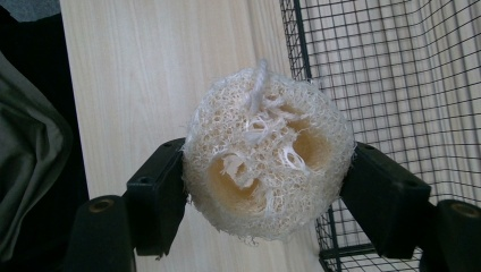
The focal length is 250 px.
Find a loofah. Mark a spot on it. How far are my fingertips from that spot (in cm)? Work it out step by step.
Where the fingertips would meet: pixel (259, 150), depth ≈ 11.2 cm
Loofah: pixel (269, 145), depth ≈ 7.0 cm
Forward = object depth − fingertip depth = 7.0 − 11.2 = -4.2 cm
Right of the fingertips ≈ -0.1 cm
Down from the fingertips ≈ -0.4 cm
Distance = √(forward² + right² + down²) = √((-4.2)² + (-0.1)² + (-0.4)²) = 4.2 cm
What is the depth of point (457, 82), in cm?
26.0
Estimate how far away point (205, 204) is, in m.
0.08
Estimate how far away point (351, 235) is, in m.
0.26
